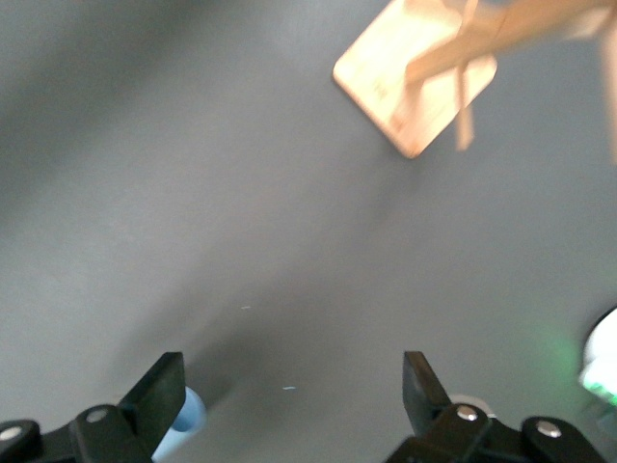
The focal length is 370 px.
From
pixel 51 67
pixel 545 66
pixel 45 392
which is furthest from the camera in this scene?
pixel 45 392

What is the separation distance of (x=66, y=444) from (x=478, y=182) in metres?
0.551

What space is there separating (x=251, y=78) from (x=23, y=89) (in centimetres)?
28.1

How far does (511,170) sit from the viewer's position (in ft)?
1.765

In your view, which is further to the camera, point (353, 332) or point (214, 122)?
point (353, 332)

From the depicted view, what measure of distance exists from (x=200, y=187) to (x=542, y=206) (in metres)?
0.500

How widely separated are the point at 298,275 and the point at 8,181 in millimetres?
403

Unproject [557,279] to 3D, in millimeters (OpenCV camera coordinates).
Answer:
(390, 73, 585)

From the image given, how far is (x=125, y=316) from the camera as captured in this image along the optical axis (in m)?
0.537

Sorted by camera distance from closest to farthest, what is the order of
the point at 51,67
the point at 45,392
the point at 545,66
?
the point at 51,67, the point at 545,66, the point at 45,392

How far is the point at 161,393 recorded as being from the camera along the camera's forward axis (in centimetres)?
13.0

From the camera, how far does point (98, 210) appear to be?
0.500 meters

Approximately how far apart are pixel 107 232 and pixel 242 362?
27.0 cm

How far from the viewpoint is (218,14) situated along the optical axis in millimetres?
459

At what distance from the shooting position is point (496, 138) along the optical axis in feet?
1.724

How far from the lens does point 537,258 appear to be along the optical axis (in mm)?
574

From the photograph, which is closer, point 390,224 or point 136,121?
point 136,121

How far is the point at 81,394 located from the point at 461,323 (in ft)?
1.947

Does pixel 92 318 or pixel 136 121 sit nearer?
pixel 136 121

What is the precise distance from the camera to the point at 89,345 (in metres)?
0.541

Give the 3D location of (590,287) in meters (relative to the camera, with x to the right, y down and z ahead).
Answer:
(0.449, 0.088, 0.594)

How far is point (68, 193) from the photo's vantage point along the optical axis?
49.2cm

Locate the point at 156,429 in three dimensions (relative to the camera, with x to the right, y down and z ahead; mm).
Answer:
(-53, 68, 127)
